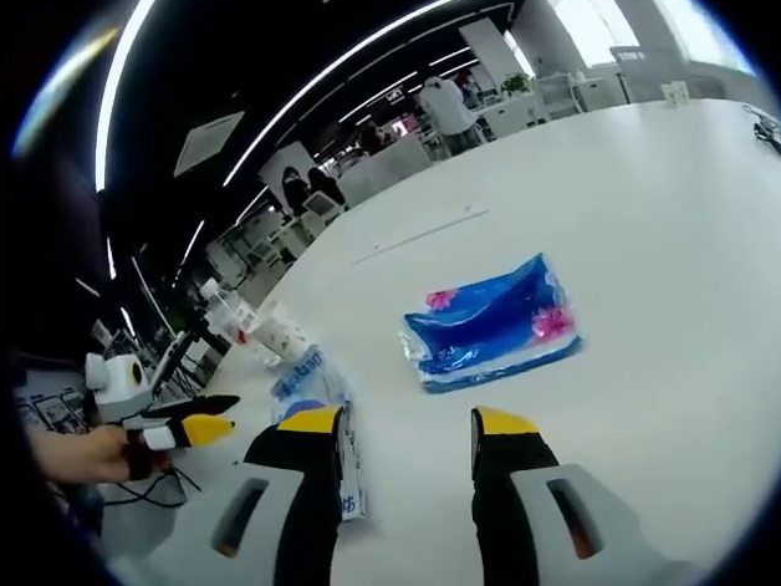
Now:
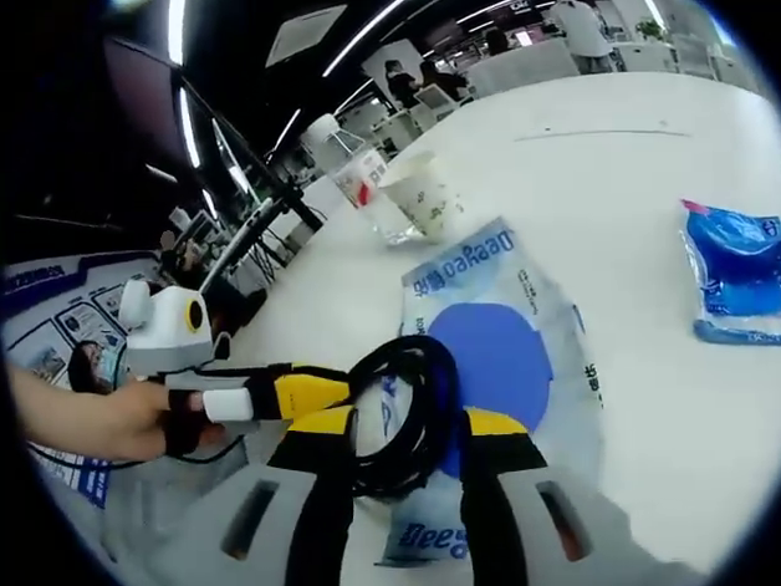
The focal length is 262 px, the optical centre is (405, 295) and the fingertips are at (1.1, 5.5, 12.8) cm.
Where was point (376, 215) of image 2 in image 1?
[255, 348]
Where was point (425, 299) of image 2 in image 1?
[283, 402]
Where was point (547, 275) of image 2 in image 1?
[338, 376]
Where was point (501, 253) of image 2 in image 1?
[316, 367]
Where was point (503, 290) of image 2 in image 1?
[315, 390]
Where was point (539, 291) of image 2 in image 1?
[330, 388]
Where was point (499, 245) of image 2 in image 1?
[314, 363]
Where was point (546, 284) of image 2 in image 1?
[334, 383]
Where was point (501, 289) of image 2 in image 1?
[315, 390]
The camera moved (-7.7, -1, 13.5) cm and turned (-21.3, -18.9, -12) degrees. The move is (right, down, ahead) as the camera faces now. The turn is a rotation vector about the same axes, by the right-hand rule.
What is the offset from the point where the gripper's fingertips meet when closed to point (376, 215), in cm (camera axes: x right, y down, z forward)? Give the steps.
Match in image 1: (255, 348)
Lens distortion: too large to triangulate
Depth ≈ 28.8 cm
Right of the camera ≈ -3.3 cm
Down from the camera ≈ -9.0 cm
Offset = (right, down, depth) − fingertips = (-3.3, -9.0, 28.8) − (1.1, 5.5, 12.8) = (-4.4, -14.5, 16.0) cm
Between the fingers? no
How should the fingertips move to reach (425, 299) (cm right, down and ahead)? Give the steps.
Match in image 1: (283, 402)
Lens distortion: too large to triangulate
Depth ≈ 20.7 cm
Right of the camera = (x − centre x) × depth ÷ focal length = (425 − 405) × 20.7 ÷ 262 = 1.6 cm
Down from the camera = (y − centre y) × depth ÷ focal length = (299 − 295) × 20.7 ÷ 262 = 0.3 cm
Offset = (right, down, depth) − fingertips = (1.6, 0.3, 20.7) − (1.1, 5.5, 12.8) = (0.5, -5.2, 7.9) cm
Between the fingers? no
